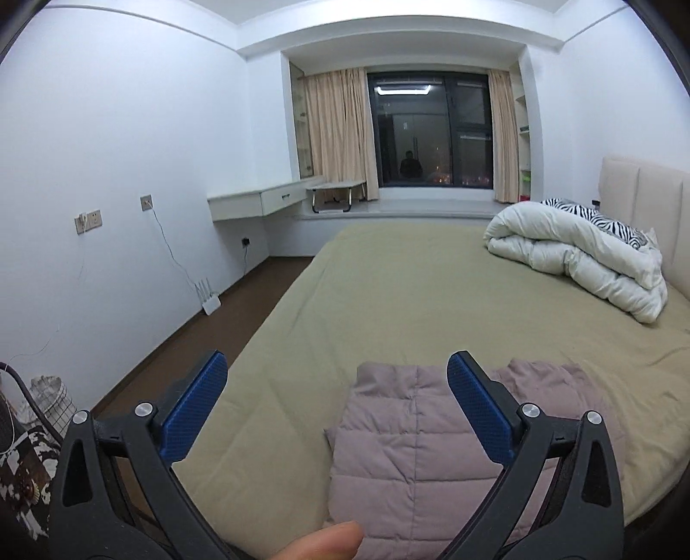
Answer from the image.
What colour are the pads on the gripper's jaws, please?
Blue
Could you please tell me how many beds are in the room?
One bed
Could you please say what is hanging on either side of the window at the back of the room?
Curtains
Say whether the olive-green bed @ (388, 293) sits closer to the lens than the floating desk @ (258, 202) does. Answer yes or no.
Yes
